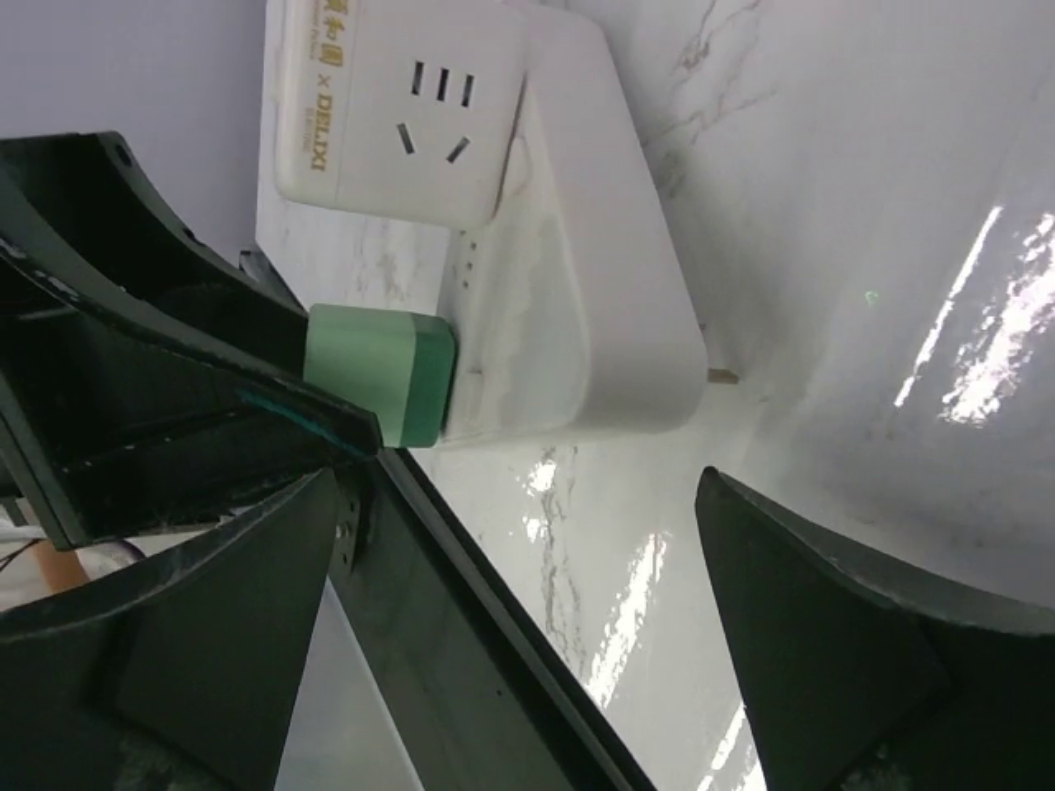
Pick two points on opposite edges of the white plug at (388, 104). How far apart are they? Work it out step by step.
True size ≈ 5.6 cm
Opposite edges: (279, 93), (513, 118)
Apparent size = √((513 - 279)² + (118 - 93)²) = 235 px
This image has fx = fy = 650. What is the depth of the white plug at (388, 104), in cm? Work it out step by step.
Depth = focal length × true size / apparent size = 650 × 5.6 / 235 = 15.5 cm
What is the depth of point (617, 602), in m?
0.21
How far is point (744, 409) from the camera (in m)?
0.16
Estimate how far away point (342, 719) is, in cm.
45.2
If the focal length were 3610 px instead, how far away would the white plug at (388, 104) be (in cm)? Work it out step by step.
Depth = focal length × true size / apparent size = 3610 × 5.6 / 235 = 86.0 cm
